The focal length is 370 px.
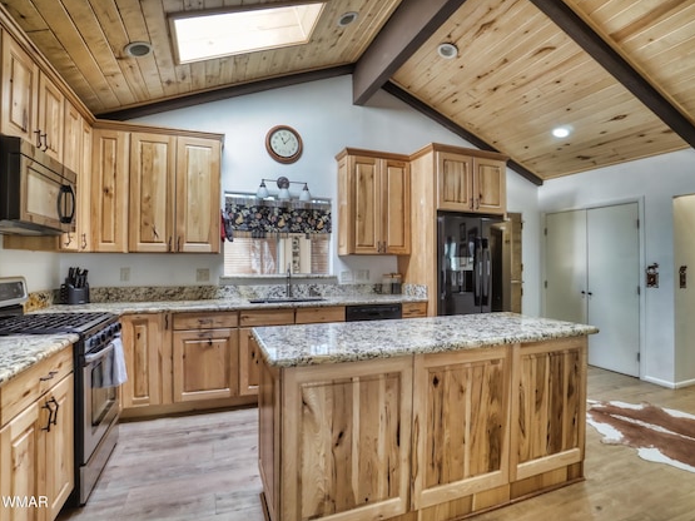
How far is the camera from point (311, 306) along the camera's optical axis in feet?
11.1

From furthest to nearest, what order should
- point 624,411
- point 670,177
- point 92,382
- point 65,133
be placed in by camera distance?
1. point 670,177
2. point 624,411
3. point 65,133
4. point 92,382

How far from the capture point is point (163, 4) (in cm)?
212

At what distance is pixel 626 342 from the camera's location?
423 cm

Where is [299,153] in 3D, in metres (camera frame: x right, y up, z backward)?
(-0.51, 1.15, -4.00)

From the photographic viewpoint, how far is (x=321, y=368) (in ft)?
5.10

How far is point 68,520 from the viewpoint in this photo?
184 centimetres

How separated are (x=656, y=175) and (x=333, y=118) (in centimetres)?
352

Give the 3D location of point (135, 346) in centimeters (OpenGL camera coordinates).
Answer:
(-167, -68, -295)

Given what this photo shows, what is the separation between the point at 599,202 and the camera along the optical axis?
4465 millimetres

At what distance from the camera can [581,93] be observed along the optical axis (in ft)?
11.5

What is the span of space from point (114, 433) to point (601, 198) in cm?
539

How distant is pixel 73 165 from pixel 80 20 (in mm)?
984

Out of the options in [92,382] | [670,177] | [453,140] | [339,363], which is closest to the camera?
[339,363]

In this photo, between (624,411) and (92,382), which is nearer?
(92,382)

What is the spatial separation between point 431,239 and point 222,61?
8.16 feet

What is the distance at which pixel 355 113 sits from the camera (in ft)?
14.1

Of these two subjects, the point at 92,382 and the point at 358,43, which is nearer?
the point at 92,382

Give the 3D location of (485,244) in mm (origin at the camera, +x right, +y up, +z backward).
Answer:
(1436, 161, -3851)

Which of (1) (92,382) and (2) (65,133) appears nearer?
(1) (92,382)

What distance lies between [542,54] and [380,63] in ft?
4.75

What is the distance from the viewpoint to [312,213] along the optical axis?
13.3 ft

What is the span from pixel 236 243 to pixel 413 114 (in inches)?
106
